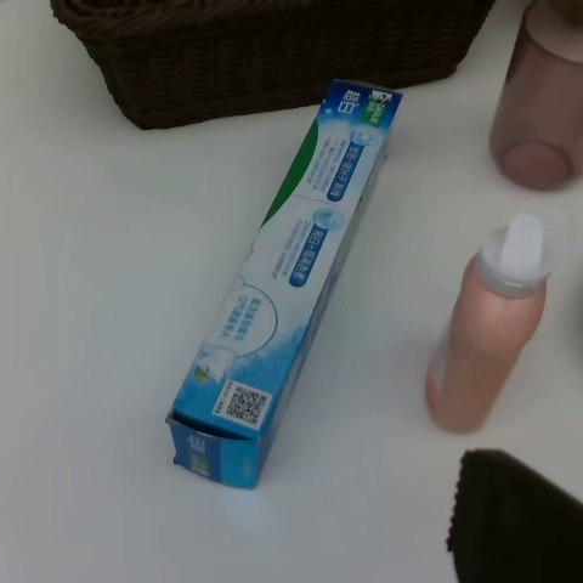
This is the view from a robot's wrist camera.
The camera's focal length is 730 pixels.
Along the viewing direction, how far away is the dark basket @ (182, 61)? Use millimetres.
448 millimetres

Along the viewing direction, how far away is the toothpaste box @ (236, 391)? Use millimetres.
318 millimetres

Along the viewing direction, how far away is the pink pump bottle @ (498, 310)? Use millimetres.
293 millimetres

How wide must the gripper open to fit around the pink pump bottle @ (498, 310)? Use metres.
0.031 metres

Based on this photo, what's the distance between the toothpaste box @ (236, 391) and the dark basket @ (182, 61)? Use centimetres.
22.7 centimetres

